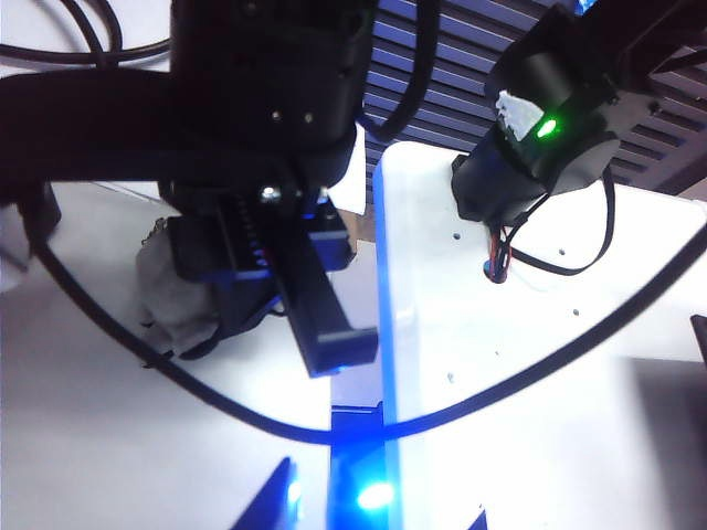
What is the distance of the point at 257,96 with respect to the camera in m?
0.134

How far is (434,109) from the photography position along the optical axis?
1.070 meters

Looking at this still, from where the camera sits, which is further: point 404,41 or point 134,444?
point 404,41

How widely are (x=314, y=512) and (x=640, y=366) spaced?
26.9 centimetres

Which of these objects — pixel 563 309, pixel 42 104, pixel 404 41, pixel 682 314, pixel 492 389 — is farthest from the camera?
pixel 404 41

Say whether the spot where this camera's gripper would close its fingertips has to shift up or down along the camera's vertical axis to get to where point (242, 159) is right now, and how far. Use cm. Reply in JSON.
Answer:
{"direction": "up", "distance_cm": 6.9}

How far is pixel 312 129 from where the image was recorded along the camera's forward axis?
0.146 m

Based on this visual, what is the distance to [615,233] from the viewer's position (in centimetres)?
43.7

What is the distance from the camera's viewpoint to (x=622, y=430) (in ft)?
1.137

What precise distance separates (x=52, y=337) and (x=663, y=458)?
0.387m

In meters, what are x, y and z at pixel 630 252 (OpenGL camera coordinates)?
(0.229, 0.012, -0.433)

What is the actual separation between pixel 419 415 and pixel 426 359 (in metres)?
0.035

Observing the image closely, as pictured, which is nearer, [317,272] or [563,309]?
[317,272]

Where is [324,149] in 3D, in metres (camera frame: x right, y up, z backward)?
(-0.012, 0.036, -0.153)

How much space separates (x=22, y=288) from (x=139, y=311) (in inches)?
2.18

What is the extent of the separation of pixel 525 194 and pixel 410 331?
4.84 inches

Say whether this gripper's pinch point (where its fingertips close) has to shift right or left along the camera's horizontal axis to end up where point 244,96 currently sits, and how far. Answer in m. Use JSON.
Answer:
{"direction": "left", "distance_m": 0.022}

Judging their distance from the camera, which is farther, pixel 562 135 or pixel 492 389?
pixel 492 389

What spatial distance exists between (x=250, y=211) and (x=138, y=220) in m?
0.162

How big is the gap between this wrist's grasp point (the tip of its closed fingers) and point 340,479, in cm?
19.1

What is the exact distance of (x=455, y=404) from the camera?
0.302 m

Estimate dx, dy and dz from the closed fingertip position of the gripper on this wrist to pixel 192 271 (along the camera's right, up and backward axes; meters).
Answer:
(-0.043, 0.036, -0.059)

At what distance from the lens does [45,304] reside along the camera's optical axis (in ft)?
0.830

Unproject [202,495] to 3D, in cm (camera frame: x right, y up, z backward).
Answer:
(-7.7, -11.0, -24.2)

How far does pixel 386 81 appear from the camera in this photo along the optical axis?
99.2cm

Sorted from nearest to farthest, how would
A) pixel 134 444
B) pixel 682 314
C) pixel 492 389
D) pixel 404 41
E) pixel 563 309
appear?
pixel 134 444 < pixel 492 389 < pixel 563 309 < pixel 682 314 < pixel 404 41

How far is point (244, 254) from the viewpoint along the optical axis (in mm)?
149
